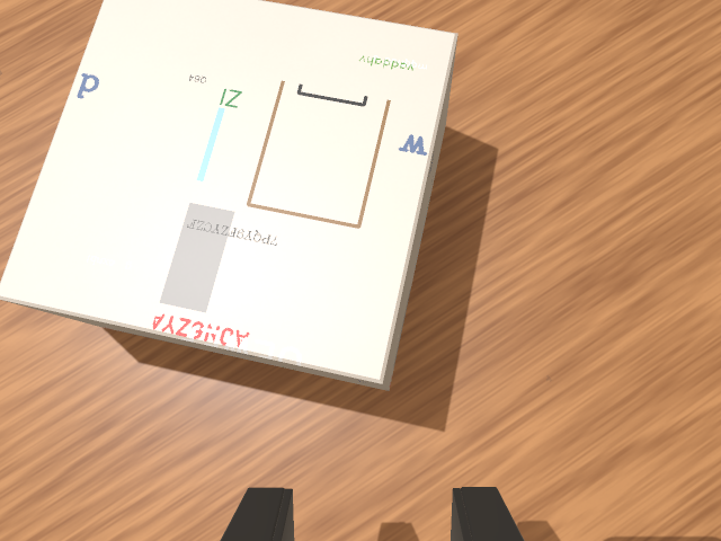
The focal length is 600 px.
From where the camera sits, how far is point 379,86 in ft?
0.501

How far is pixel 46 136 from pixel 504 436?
18.6cm

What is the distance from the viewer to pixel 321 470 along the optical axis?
0.601 feet

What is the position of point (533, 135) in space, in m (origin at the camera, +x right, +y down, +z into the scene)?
(0.059, -0.046, 0.203)

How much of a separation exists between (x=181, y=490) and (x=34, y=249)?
84mm

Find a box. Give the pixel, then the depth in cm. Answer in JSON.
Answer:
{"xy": [241, 183], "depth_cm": 14.9}

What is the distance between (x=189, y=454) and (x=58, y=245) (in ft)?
0.251

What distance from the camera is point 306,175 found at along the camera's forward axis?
14.9 centimetres

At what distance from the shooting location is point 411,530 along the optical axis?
17.7cm

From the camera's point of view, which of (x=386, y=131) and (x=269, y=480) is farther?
(x=269, y=480)

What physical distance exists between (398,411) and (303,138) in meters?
0.088

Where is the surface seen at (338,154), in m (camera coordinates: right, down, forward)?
(-0.005, -0.029, 0.149)

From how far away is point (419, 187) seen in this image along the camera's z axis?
146mm

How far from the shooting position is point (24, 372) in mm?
197

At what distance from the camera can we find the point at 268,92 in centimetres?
15.4

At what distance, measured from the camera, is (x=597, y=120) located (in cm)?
20.2

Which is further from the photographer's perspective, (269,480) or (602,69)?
(602,69)

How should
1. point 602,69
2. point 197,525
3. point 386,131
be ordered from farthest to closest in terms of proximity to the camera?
1. point 602,69
2. point 197,525
3. point 386,131
